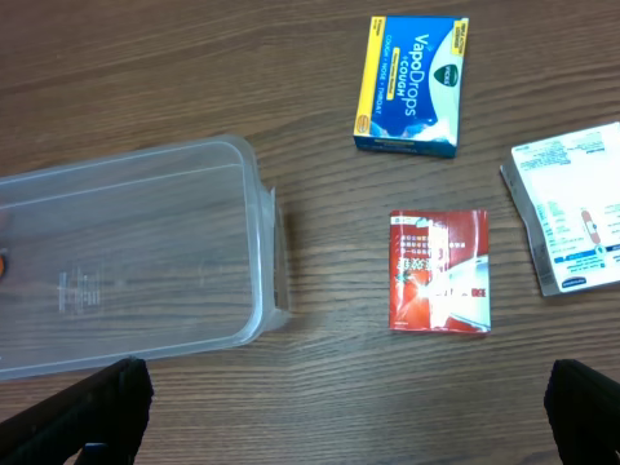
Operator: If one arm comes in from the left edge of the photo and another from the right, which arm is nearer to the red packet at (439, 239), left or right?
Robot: Right.
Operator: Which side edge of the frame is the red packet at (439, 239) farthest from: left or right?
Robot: Left.
